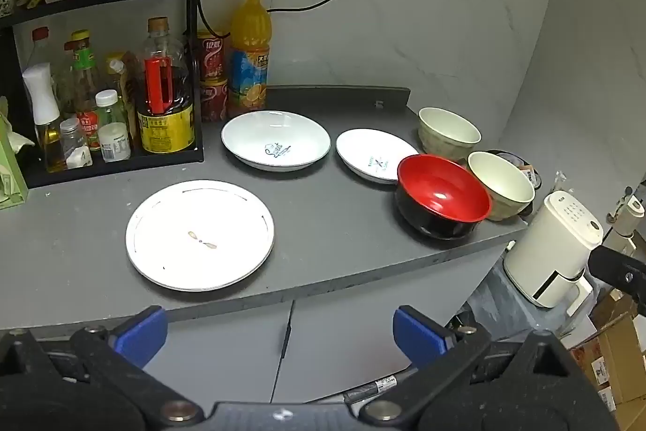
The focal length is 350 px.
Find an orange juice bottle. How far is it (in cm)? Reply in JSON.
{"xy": [249, 52], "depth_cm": 60.8}
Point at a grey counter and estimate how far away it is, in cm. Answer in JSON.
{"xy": [74, 250], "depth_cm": 43.4}
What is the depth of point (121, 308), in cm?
38.2
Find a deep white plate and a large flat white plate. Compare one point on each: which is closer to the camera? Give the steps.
Deep white plate: at (276, 139), depth ≈ 67.3 cm
Large flat white plate: at (199, 235), depth ≈ 47.1 cm
Compare the depths: 47.1 < 67.3
Answer: large flat white plate
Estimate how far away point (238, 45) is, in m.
0.603
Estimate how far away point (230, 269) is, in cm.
42.5
